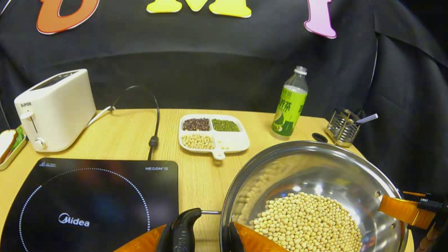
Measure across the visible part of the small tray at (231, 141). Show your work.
Actual size ≈ 14.8 cm
Edges: (178, 135), (248, 138)
Apparent size = √((248 - 178)² + (138 - 135)²) = 70 px
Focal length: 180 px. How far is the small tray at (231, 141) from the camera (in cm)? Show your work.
Depth = focal length × actual size / apparent size = 180 × 14.8 / 70 = 38.1 cm
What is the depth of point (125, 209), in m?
0.187
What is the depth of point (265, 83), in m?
0.579
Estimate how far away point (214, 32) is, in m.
0.462
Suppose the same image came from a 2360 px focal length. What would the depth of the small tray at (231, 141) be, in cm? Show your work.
Depth = focal length × actual size / apparent size = 2360 × 14.8 / 70 = 499.0 cm
